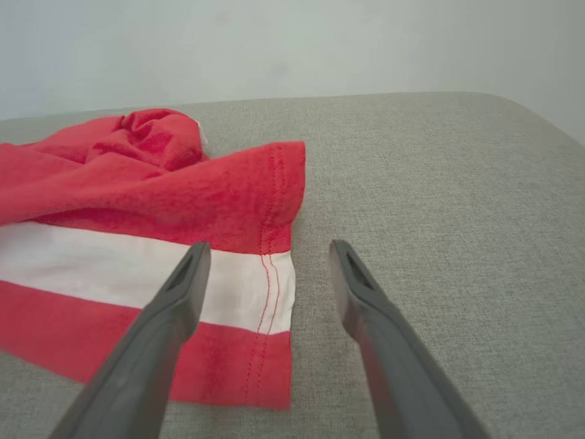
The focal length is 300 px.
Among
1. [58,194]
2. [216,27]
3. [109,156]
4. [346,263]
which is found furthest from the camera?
[216,27]

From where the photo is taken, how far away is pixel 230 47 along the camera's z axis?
536mm

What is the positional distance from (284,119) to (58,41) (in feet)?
1.568

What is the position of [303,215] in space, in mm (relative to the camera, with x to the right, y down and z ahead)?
(8, -3, 210)

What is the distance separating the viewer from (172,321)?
7.7 cm

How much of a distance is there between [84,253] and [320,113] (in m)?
0.284

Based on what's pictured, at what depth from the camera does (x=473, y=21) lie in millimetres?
527

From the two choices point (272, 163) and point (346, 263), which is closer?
point (346, 263)

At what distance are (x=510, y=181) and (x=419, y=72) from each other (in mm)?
413

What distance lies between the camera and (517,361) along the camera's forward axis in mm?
140

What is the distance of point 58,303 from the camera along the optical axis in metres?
0.136

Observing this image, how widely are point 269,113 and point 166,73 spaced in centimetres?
32.1

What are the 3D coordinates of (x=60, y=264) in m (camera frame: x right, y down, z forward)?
(-0.114, 0.022, 0.139)

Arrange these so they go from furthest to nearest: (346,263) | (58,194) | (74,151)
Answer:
(74,151) → (58,194) → (346,263)

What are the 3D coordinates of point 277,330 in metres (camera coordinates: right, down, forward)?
(-0.007, 0.055, 0.144)

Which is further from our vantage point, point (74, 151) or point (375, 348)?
point (74, 151)

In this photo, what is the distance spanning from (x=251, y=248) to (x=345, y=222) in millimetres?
73

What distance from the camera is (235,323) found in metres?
0.138

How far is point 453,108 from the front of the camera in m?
0.367

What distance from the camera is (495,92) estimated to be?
1.968ft

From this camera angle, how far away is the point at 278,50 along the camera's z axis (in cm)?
54.2

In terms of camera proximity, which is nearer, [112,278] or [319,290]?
[112,278]

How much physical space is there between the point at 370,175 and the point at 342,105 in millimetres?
163
